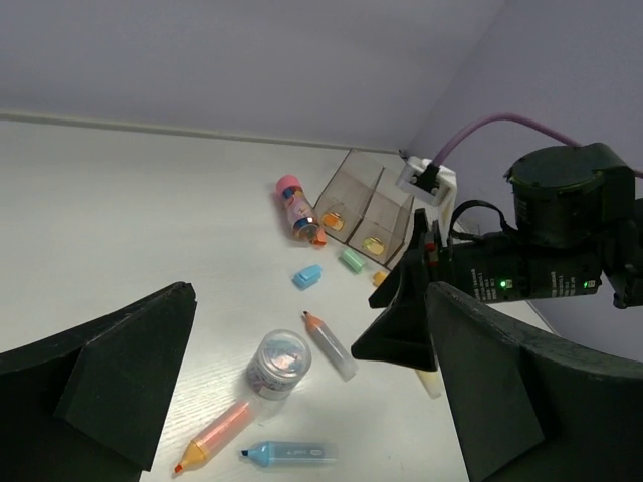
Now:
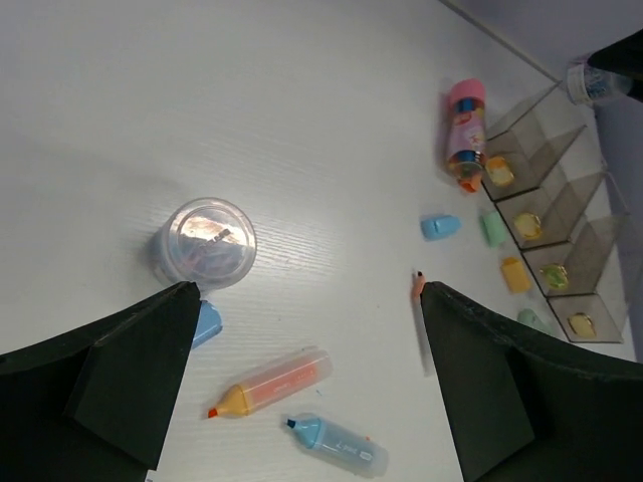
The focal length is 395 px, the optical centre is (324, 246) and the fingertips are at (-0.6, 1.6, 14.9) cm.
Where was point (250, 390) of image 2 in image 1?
[203, 442]
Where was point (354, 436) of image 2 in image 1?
[300, 443]
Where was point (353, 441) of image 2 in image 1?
[300, 446]
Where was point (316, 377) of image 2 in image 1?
[252, 413]
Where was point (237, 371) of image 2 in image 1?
[187, 435]
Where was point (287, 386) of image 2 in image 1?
[230, 425]
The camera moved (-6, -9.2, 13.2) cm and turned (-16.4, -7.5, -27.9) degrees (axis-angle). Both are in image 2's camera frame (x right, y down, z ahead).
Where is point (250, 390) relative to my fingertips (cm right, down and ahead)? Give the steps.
Match in image 1: (203, 442)
Lens distortion: small
Without the rotation = (203, 442) rotated by (16.4, 7.5, 27.9) degrees = (219, 258)
Parallax in y = 258 − 390 = -132 px
Pixels from centre = 258 − 246 = 12 px
Depth = (focal length × move down − pixels from centre × move ahead) / parallax = (395 × (-9.2) − 12 × 13.2) / (-132) = (-3634 − 158.4) / (-132) = -3792.4 / (-132) = 28.7 cm
Right of the camera = (x − centre x) × depth / focal length = (250 − 324) × 28.7 / 395 = -5.4 cm
Down from the camera = (y − centre y) × depth / focal length = (390 − 246) × 28.7 / 395 = 10.5 cm
From the fingertips = (right, down, depth) − fingertips = (-5.4, 10.5, 28.7) − (-0.6, 1.6, 14.9) = (-4.8, 8.9, 13.8) cm
Between the fingers? no
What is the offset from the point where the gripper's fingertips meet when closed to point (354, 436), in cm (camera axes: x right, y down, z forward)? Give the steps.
Match in image 1: (300, 443)
Lens distortion: small
Without the rotation = (300, 443) rotated by (16.4, 7.5, 27.9) degrees = (295, 301)
Parallax in y = 301 − 436 = -135 px
Pixels from centre = 301 − 246 = 55 px
Depth = (focal length × move down − pixels from centre × move ahead) / parallax = (395 × (-9.2) − 55 × 13.2) / (-135) = (-3634 − 726) / (-135) = -4360 / (-135) = 32.3 cm
Right of the camera ≈ 2.5 cm
Down from the camera ≈ 15.7 cm
From the fingertips = (right, down, depth) − fingertips = (2.5, 15.7, 32.3) − (-0.6, 1.6, 14.9) = (3.1, 14.1, 17.4) cm
Between the fingers? no
